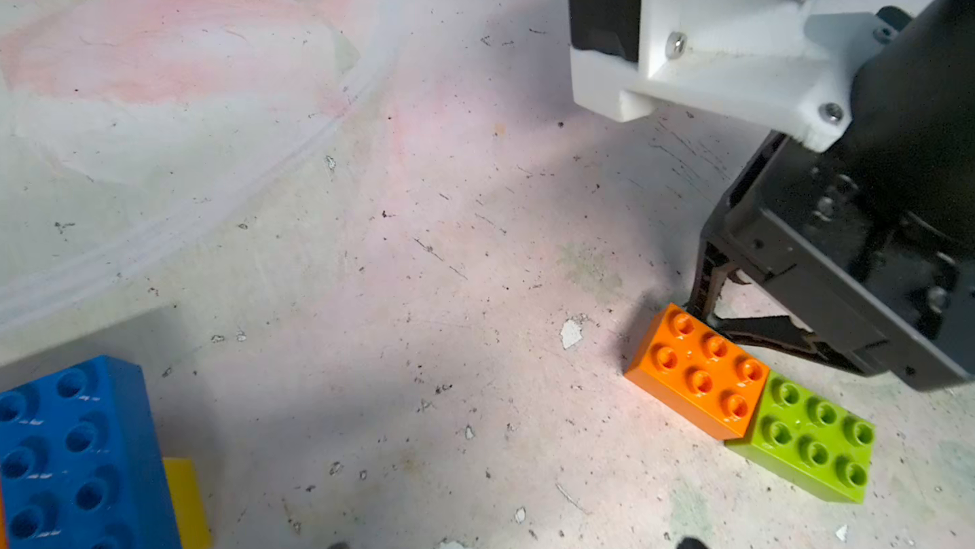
the orange brick @ 694,370 forward distance from tips along the gripper's pointing direction = 3.4 inches.
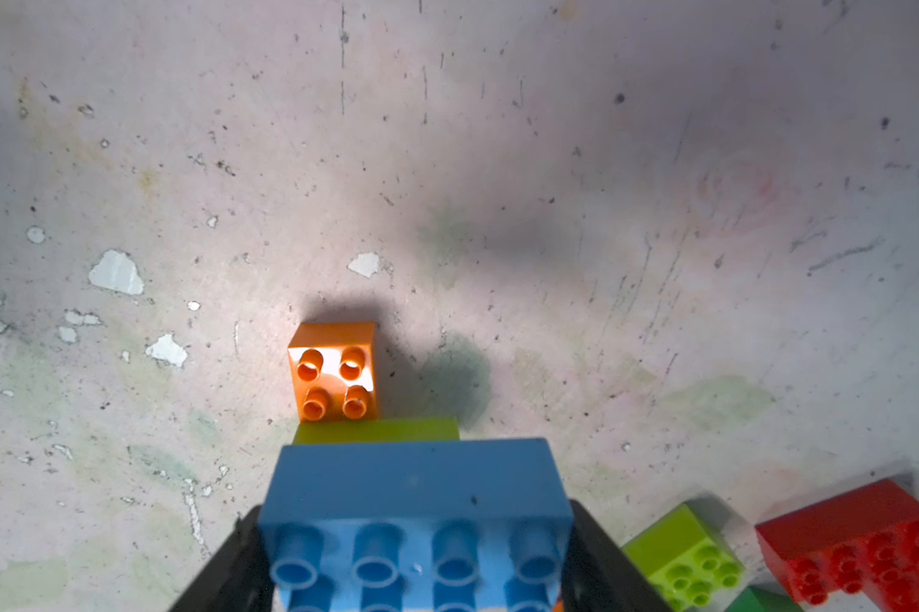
the lime brick @ 681,555 forward distance from tips along the gripper's pointing direction = 2.3 inches.
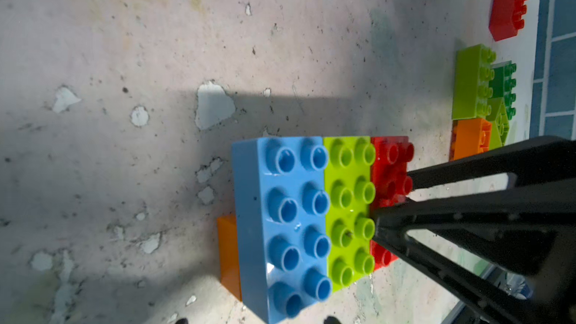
the orange brick @ 226,222 forward distance from tips along the gripper's pointing direction = 1.1 inches.
